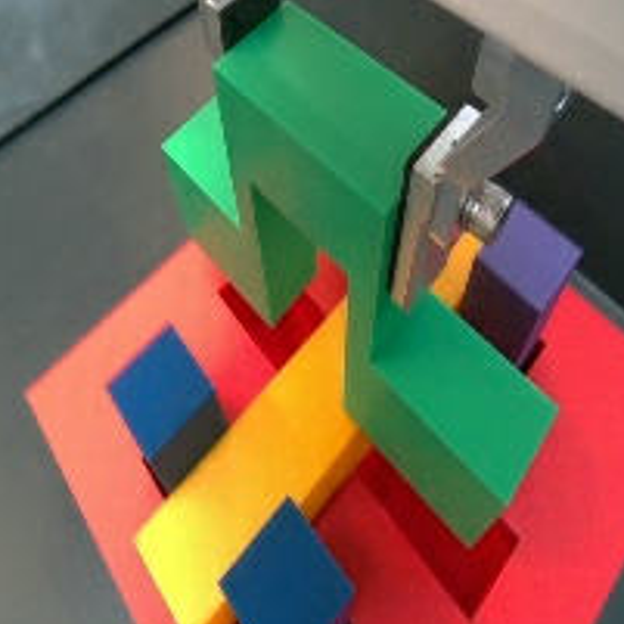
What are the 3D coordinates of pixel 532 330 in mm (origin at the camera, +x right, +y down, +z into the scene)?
(87, 5, 192)

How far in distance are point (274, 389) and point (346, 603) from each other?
0.245 ft

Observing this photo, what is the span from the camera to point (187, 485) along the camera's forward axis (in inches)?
7.33

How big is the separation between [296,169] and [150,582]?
149 millimetres

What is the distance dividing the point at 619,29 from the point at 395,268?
7.2 cm

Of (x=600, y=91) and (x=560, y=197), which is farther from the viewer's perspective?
(x=560, y=197)

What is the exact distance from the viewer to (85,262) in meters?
0.34

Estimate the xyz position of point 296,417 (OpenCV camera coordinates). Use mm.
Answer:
(-6, 32, 197)

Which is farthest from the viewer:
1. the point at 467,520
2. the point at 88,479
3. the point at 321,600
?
the point at 88,479

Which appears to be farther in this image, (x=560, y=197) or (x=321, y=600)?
(x=560, y=197)

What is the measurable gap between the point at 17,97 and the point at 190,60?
0.475 feet

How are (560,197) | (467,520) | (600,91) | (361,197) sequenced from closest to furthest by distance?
(600,91) → (361,197) → (467,520) → (560,197)

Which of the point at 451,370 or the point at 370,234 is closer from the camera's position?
the point at 370,234

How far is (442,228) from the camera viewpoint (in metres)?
0.11

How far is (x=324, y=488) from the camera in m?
0.20

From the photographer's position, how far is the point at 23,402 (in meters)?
0.30

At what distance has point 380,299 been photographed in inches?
5.37

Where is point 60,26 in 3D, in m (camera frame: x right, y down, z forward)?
(-0.215, -0.183, 0.401)

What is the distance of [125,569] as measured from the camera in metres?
0.20

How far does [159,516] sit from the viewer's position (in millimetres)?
182

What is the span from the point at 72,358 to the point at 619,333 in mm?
274

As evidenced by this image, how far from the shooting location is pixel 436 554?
0.25m

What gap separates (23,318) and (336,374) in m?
0.24
